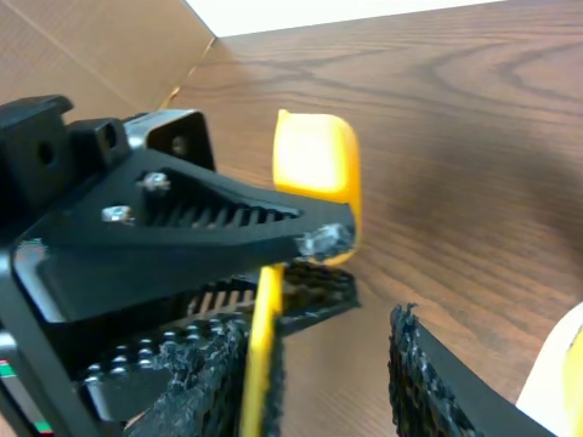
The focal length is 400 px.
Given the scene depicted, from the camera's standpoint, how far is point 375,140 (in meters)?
0.42

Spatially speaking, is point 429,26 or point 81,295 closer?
point 81,295

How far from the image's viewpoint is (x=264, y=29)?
2.279ft

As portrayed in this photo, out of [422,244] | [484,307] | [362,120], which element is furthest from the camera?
[362,120]

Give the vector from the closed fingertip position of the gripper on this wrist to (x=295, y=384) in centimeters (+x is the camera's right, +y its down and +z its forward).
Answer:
(0.1, 10.6, 23.8)

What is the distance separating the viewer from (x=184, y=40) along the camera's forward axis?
760 mm

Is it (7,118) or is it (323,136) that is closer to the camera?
(7,118)

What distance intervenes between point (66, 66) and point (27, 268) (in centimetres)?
70.0

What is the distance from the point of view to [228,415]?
0.08 m

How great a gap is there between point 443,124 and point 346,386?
0.26 meters

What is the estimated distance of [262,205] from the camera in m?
0.12

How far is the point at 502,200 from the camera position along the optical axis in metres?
0.31

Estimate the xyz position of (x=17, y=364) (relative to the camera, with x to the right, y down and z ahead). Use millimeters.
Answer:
(-67, 36, 99)

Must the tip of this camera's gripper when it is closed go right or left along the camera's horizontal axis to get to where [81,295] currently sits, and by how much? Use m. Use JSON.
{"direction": "left", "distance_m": 0.051}

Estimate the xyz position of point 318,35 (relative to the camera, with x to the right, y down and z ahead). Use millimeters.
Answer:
(42, -275, 587)

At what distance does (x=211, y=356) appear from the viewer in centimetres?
8.4

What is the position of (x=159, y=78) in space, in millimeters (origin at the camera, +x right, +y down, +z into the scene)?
(-248, -266, 752)

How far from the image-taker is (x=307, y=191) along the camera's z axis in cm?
12.9

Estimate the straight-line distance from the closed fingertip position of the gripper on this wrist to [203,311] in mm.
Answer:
44

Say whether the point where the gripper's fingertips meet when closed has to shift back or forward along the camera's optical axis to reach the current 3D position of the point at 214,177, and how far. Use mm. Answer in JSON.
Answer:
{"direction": "forward", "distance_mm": 31}

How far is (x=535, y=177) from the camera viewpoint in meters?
0.30

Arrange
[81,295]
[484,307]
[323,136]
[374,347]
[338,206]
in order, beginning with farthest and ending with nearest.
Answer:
[374,347], [484,307], [323,136], [338,206], [81,295]

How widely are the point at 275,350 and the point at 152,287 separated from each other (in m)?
0.03

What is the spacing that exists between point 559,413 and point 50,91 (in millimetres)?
762

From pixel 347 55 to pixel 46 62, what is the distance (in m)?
0.48

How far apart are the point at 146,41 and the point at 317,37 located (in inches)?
13.05

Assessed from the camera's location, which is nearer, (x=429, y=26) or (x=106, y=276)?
(x=106, y=276)
